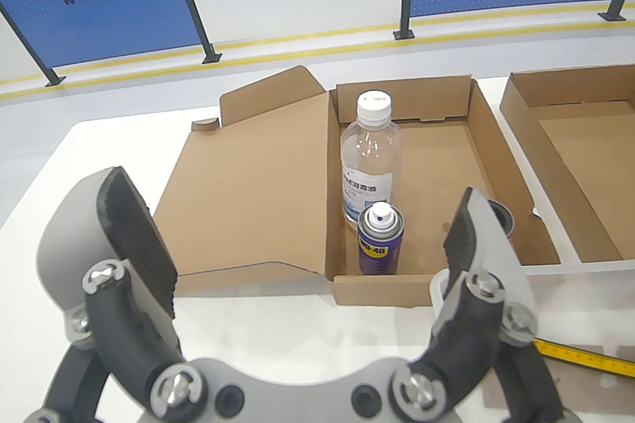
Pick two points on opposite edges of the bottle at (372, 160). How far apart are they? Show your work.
Real size ≈ 5.8 cm
Edges: (341, 160), (401, 160)
Size in pixels = 401 - 341 = 60 px
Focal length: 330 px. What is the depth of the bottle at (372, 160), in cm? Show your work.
Depth = focal length · real size / size in pixels = 330 · 5.8 / 60 = 31.9 cm
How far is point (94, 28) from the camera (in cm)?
247.0
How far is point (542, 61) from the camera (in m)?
1.874
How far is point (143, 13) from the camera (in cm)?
236.3
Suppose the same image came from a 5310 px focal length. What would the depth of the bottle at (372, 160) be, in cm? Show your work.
Depth = focal length · real size / size in pixels = 5310 · 5.8 / 60 = 513.3 cm
